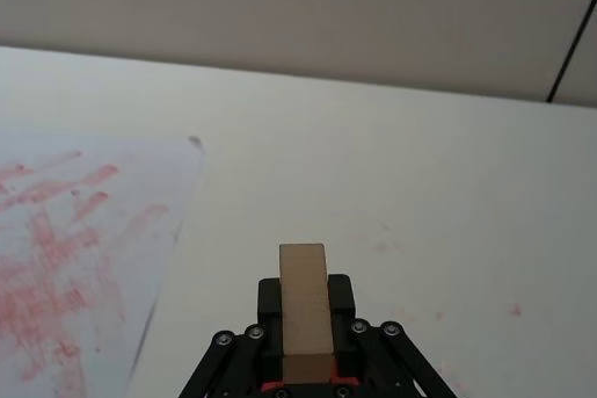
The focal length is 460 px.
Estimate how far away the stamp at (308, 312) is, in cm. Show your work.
Real span ≈ 1.7 cm
Opposite edges: (281, 314), (331, 312)
Span in pixels = √((331 − 281)² + (314 − 312)²) = 50 px
Distance = focal length × real span ÷ span in pixels = 460 × 1.7 ÷ 50 = 15.6 cm
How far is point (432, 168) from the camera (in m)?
0.344
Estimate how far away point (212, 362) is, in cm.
13.4
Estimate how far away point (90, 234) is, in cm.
28.3
